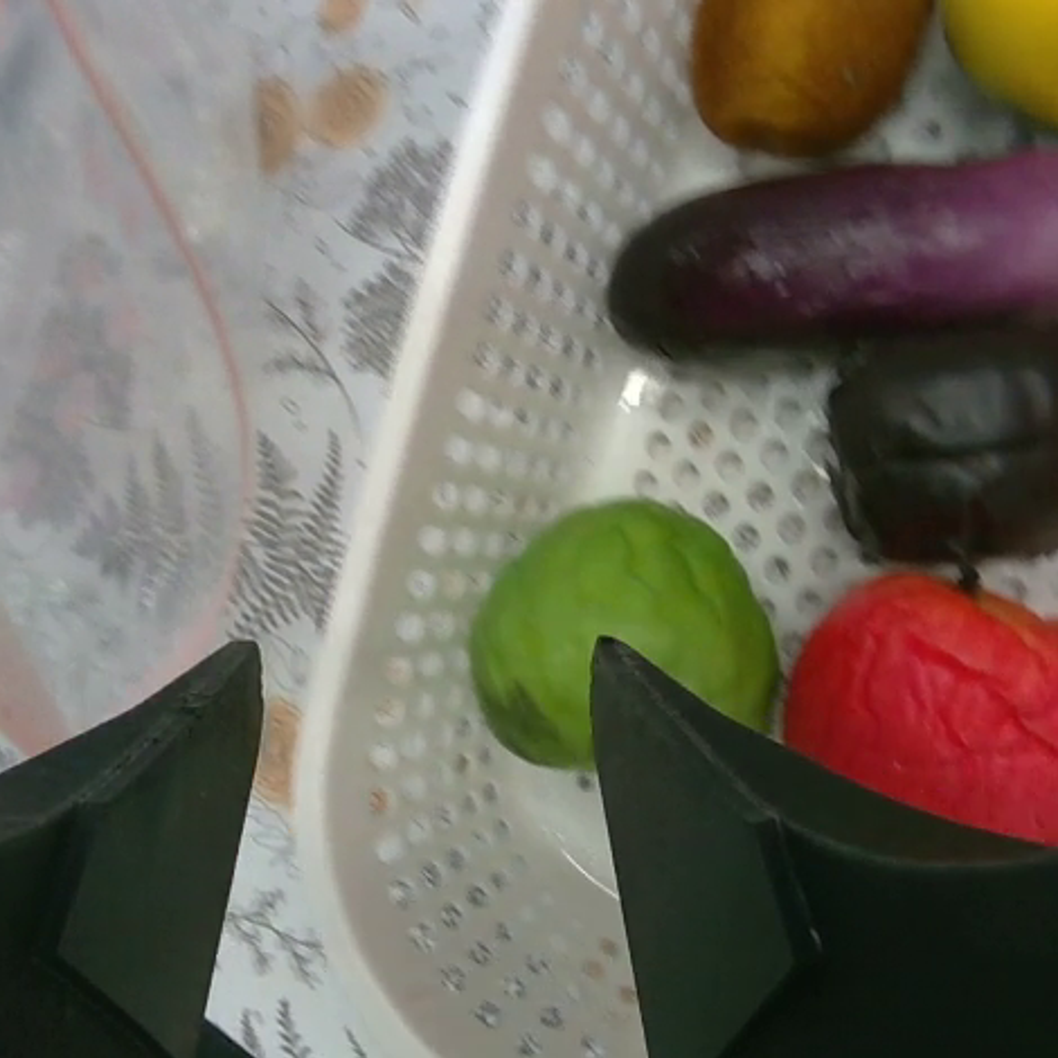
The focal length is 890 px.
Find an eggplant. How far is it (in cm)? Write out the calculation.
Location: (854, 253)
Edge pixels: (874, 164), (888, 332)
Apparent span = √((888 - 874)² + (332 - 164)²) = 169 px
True span ≈ 3.8 cm
Depth = focal length × true span / apparent span = 890 × 3.8 / 169 = 20.0 cm
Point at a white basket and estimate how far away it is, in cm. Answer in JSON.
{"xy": [460, 867], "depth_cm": 24.3}
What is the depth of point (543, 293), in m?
0.227
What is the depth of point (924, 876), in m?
0.049
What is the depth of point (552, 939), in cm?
24.2
